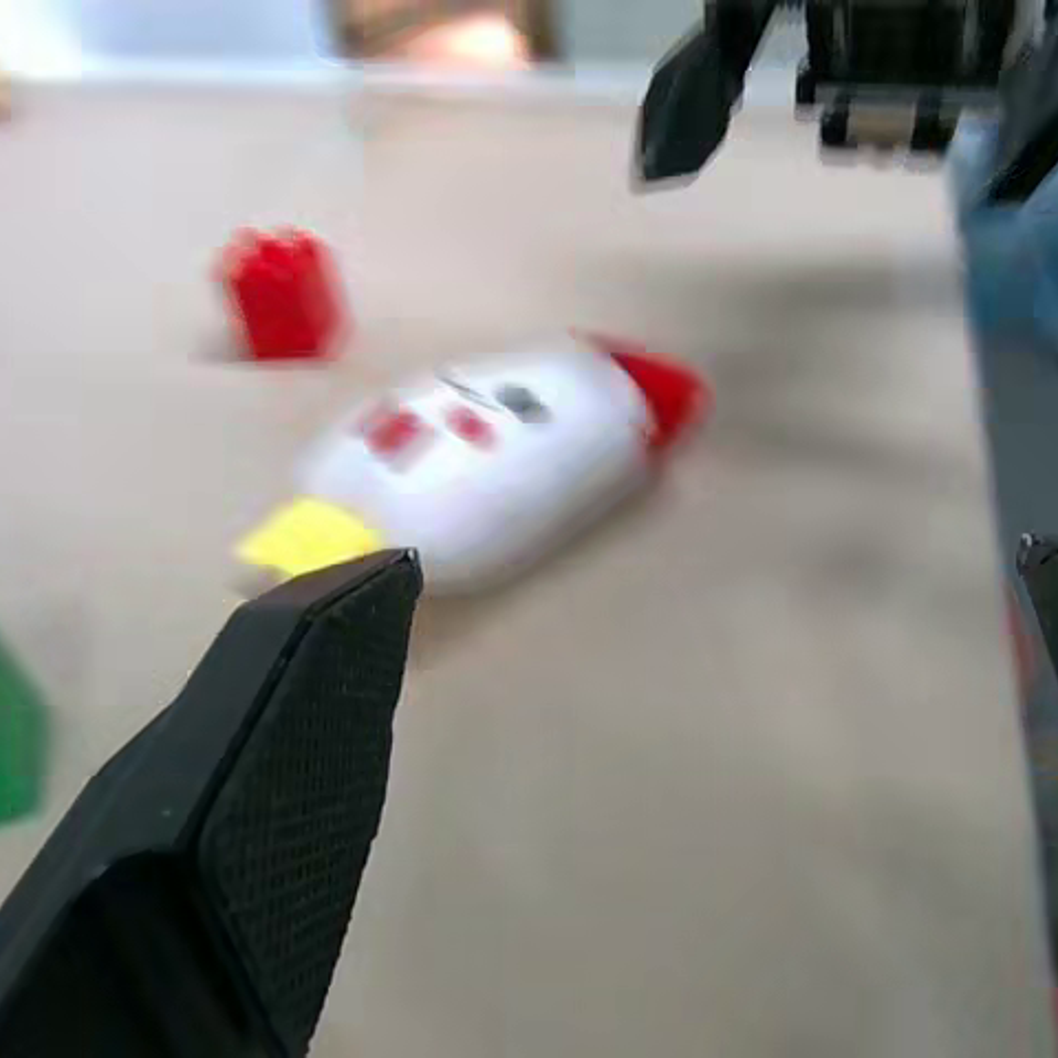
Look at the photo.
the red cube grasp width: 4 cm
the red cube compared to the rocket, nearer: the rocket
